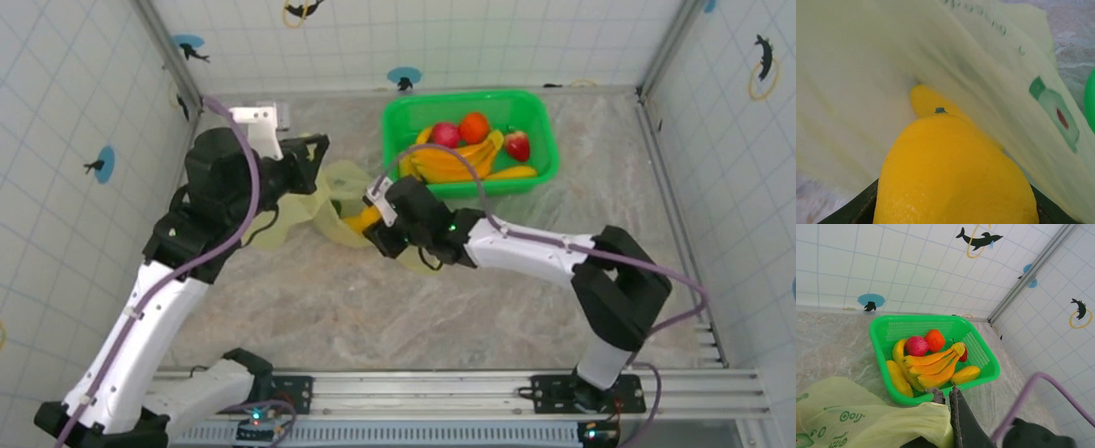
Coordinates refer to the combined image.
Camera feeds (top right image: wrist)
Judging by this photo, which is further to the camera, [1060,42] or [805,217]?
[1060,42]

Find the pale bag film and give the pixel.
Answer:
(852, 70)

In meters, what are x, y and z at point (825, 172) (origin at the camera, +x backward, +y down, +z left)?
(-0.224, 0.075, 0.151)

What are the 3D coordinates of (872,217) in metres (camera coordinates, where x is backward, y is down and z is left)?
(-0.063, 0.037, 0.026)

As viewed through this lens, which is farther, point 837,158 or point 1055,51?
point 1055,51

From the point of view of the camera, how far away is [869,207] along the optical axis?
6.1 centimetres

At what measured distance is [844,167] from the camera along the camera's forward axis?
0.739 feet

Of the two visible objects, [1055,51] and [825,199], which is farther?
[1055,51]

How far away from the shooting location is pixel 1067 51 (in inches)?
10.73

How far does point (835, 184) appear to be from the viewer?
0.713 feet

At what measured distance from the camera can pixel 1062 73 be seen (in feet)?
0.842

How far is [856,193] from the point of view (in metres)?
0.212

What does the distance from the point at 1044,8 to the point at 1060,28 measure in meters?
0.052

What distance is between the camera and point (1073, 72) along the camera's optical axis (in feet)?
0.842

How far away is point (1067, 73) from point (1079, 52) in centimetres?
4.6

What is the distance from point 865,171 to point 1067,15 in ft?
1.281

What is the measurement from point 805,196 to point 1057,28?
1.396ft

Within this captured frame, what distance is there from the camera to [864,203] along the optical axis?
0.061 m
